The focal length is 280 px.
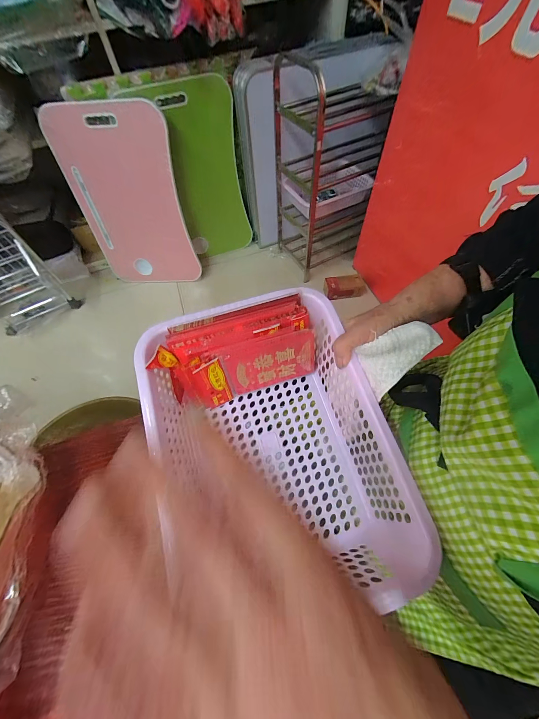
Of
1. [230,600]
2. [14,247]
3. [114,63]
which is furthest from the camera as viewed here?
[14,247]

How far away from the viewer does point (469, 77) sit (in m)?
0.69

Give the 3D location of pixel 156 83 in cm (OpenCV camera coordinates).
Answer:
(-35.5, -87.0, 87.0)

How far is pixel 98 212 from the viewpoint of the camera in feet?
3.54

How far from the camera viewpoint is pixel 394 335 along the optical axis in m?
0.31

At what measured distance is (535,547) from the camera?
0.17 metres

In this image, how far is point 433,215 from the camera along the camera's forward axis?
1.01 metres

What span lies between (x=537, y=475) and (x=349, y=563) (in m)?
0.21

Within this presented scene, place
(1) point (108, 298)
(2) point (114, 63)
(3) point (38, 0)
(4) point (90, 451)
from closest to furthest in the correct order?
(4) point (90, 451), (3) point (38, 0), (2) point (114, 63), (1) point (108, 298)

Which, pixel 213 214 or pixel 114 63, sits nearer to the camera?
pixel 114 63

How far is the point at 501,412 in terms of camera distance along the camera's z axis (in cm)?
18.4

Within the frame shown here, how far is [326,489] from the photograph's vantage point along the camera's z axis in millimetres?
353

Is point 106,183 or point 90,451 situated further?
point 106,183

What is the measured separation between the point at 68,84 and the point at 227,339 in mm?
1104

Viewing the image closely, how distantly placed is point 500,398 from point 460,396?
0.167 ft

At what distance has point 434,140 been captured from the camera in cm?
83.4

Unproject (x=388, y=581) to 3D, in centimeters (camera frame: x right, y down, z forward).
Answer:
(11.0, 20.6, 25.5)

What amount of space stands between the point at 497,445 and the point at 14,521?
0.40 m

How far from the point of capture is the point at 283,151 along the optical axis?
0.94 meters

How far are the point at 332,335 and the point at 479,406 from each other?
17.5cm

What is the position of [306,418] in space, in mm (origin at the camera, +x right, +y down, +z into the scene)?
(52, 83, 386)

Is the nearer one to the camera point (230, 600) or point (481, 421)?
point (230, 600)

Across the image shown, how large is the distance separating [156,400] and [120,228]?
3.678 feet
